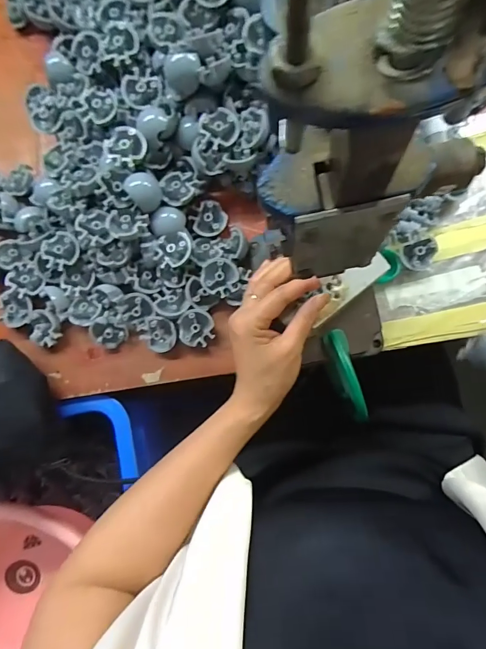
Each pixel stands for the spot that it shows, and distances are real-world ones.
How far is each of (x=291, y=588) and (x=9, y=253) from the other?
16.47 inches

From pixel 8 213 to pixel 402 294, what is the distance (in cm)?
42.9

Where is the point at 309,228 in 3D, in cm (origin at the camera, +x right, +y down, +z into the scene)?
(3.1, -4.4, 18.0)

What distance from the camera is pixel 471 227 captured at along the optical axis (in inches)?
15.50

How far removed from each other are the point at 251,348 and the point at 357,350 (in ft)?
0.37

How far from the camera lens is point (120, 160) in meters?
0.38

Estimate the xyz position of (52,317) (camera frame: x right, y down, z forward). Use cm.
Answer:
(-19.8, -0.7, 41.3)

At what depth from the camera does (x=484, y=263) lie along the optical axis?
388mm

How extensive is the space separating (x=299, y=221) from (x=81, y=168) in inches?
12.71

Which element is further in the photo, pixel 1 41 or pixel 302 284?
pixel 1 41

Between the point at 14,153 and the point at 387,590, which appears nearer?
the point at 387,590

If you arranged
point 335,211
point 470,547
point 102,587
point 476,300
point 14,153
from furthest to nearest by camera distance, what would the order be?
1. point 14,153
2. point 476,300
3. point 102,587
4. point 470,547
5. point 335,211

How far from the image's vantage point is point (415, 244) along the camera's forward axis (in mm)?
384

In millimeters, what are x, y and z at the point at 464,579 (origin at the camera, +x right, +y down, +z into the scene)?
(128, 147, 211)

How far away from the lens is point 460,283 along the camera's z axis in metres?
0.39

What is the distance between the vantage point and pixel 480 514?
247 mm

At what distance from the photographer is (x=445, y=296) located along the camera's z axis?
389mm

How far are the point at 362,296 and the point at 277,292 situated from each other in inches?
3.78

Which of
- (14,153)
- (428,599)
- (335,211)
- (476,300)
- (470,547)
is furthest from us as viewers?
(14,153)

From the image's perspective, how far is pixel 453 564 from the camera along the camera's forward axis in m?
0.22

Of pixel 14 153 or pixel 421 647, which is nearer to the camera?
pixel 421 647

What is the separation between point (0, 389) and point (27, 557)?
367 mm

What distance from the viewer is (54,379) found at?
42.2 centimetres
